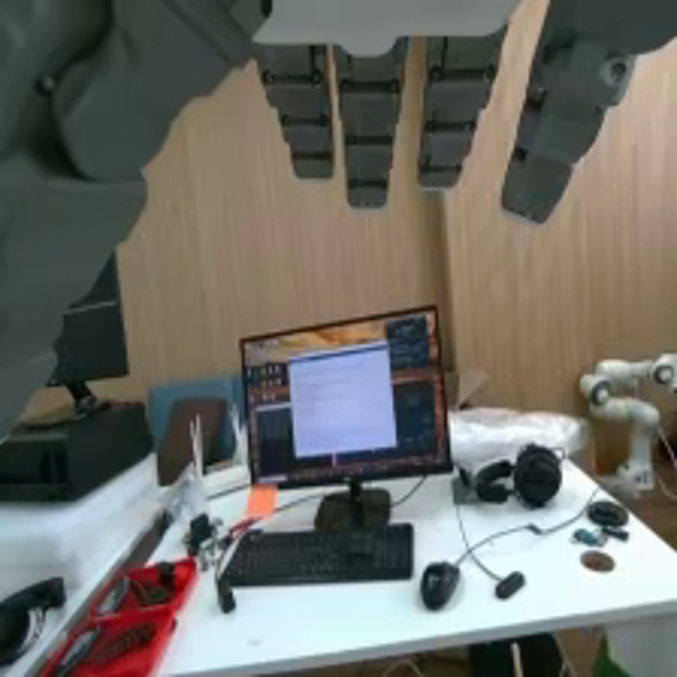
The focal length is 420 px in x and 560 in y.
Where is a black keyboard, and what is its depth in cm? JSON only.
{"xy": [294, 557], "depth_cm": 93.9}
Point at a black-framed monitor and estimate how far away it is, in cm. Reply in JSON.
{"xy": [355, 403], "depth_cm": 105.6}
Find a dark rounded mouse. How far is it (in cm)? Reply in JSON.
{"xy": [439, 581], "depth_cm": 77.3}
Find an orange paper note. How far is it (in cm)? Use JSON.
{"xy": [261, 497], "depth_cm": 108.1}
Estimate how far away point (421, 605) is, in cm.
77.1
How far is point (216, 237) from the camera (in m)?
2.586
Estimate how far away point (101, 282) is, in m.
1.121
